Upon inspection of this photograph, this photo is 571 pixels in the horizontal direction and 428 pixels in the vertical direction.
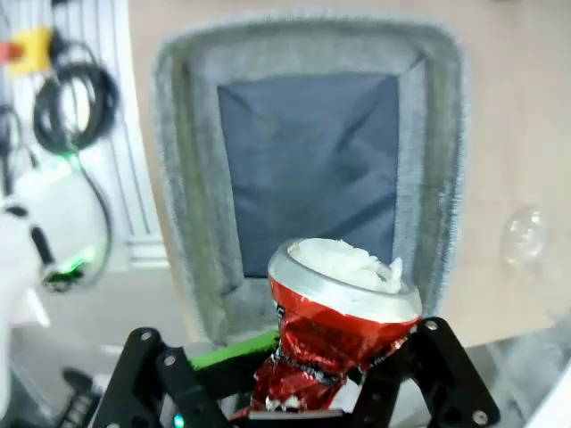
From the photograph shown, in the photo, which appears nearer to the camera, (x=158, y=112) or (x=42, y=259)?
(x=158, y=112)

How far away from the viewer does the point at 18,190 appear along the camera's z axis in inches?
17.27

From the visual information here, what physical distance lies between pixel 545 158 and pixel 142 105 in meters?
0.443

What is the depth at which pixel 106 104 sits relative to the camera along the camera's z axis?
397mm

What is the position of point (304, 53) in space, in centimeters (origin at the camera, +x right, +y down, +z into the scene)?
(1.6, -14.3, 25.3)

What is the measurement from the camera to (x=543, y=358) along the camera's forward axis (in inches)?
45.22

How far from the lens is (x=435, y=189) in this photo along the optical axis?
26.3 centimetres

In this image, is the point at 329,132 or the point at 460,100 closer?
the point at 460,100

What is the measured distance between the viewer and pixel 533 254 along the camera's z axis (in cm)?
33.4

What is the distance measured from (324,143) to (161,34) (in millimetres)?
187

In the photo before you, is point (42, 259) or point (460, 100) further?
point (42, 259)

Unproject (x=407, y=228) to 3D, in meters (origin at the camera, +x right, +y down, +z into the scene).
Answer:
(0.123, 0.009, 0.313)

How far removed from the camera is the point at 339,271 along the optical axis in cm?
11.2

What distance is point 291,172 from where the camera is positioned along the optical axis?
30.1cm

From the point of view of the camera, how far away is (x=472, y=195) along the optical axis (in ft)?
1.012

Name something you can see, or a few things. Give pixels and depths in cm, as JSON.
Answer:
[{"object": "red can", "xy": [343, 316], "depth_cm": 9.9}, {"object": "basket", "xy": [183, 178], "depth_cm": 24.7}]

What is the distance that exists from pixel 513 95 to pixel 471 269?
0.207m

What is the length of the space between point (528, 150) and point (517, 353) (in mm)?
1628
